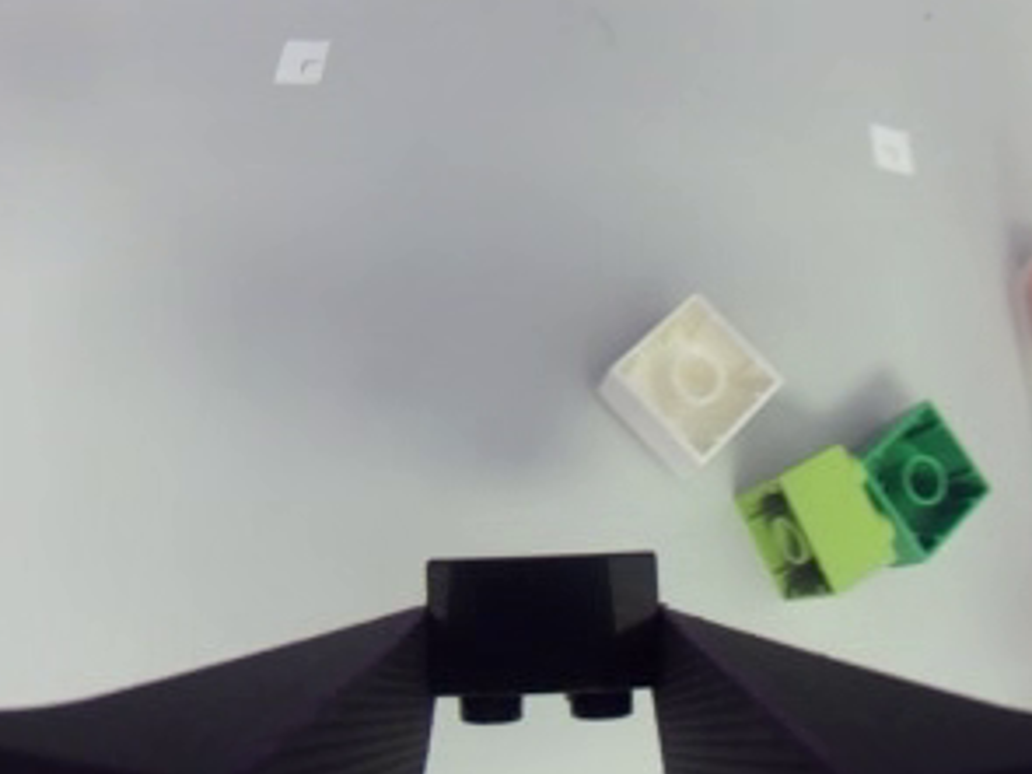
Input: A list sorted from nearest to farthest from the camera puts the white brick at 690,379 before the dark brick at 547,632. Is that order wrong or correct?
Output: Wrong
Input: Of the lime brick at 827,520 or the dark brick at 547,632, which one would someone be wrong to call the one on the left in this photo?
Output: The lime brick
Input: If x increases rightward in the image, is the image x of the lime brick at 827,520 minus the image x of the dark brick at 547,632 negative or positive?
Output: Positive
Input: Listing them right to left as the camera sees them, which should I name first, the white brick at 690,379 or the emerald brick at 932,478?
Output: The emerald brick
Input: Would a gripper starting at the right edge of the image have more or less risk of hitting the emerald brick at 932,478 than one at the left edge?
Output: More
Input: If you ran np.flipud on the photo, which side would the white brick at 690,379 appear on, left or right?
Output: Right
